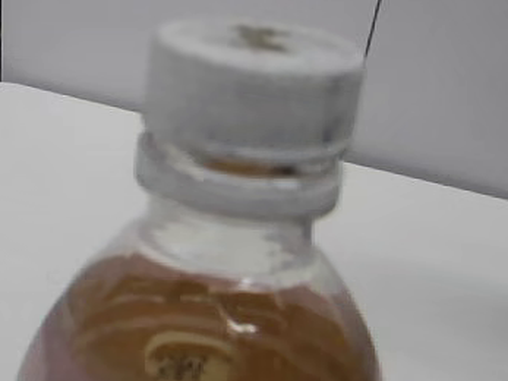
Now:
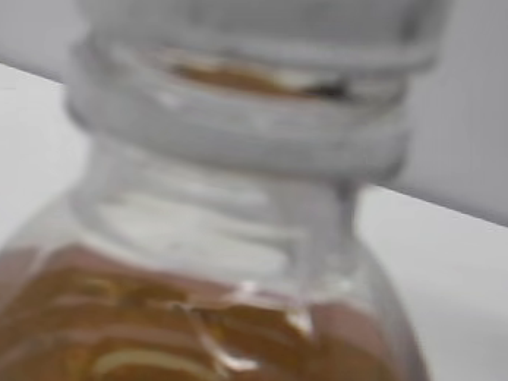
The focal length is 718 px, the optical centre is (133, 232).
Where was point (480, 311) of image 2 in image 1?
[483, 282]
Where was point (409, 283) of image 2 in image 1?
[414, 261]
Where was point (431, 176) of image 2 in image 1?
[436, 158]
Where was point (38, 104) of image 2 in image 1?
[60, 122]
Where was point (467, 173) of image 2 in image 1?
[470, 153]
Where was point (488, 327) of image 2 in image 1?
[490, 296]
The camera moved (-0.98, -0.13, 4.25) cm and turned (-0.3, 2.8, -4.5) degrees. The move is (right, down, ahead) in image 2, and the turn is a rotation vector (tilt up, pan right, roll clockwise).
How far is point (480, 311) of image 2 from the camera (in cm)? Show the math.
Same point in image 1: (483, 282)
Lens distortion: small
Without the rotation = (483, 282) rotated by (0.3, -2.8, 4.5) degrees = (436, 303)
Parallax in x = 436 - 480 = -44 px
Pixels from centre = 436 - 133 = 303 px
Depth = (focal length * move right - pixels from centre * move ahead) / parallax = (718 * (-0.98) - 303 * 4.25) / (-44) = (-703.64 - 1287.75) / (-44) = -1991.39 / (-44) = 45.3 cm
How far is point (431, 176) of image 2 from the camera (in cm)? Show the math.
Same point in image 1: (436, 158)
Lens distortion: small
Without the rotation = (436, 158) rotated by (0.3, -2.8, 4.5) degrees = (401, 178)
Parallax in x = 401 - 431 = -30 px
Pixels from centre = 401 - 133 = 268 px
Depth = (focal length * move right - pixels from centre * move ahead) / parallax = (718 * (-0.98) - 268 * 4.25) / (-30) = (-703.64 - 1139) / (-30) = -1842.64 / (-30) = 61.4 cm
